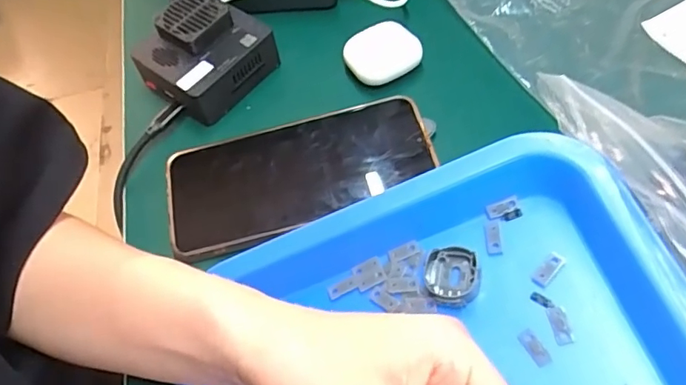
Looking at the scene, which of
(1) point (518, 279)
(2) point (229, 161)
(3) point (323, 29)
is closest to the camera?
(1) point (518, 279)

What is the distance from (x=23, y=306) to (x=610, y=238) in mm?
283

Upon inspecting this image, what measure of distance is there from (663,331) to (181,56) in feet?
1.054

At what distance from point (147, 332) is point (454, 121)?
241mm

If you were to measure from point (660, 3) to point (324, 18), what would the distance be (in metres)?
0.250

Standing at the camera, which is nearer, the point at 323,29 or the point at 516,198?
the point at 516,198

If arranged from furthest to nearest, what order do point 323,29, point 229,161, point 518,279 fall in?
point 323,29 > point 229,161 > point 518,279

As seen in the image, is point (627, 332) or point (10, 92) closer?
point (627, 332)

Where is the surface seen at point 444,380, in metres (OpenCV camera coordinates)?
(0.036, 0.066, 0.189)

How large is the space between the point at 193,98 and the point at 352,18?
134mm

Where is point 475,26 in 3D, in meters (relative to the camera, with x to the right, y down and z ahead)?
(0.098, -0.123, 0.395)

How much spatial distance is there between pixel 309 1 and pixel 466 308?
278mm

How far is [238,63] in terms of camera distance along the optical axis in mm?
364

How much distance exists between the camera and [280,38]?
397 millimetres

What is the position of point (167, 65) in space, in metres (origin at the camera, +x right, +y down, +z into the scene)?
(-0.120, -0.087, 0.365)

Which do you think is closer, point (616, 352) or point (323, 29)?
point (616, 352)

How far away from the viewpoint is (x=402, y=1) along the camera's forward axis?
400mm

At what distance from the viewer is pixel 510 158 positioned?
9.91 inches

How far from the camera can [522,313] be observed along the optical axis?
24.2cm

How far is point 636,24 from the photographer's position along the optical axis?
0.387m

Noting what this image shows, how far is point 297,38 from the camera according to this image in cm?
39.9

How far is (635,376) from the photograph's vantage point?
0.218 m

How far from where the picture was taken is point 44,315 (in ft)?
0.837
